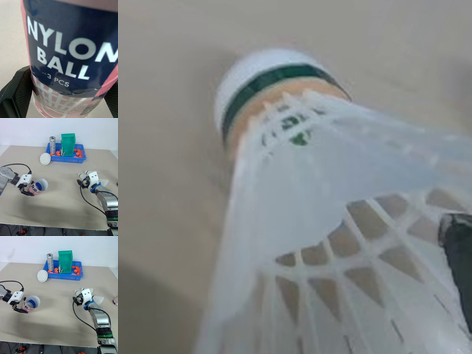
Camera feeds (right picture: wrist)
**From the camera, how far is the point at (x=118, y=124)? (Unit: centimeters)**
approximately 14.0 cm

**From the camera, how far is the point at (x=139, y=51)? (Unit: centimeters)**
approximately 15.8 cm

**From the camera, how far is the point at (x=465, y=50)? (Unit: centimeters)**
approximately 19.7 cm

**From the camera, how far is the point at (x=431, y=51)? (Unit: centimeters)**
approximately 19.2 cm

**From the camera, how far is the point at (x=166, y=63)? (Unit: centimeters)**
approximately 15.8 cm

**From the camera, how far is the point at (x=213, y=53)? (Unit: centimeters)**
approximately 16.5 cm

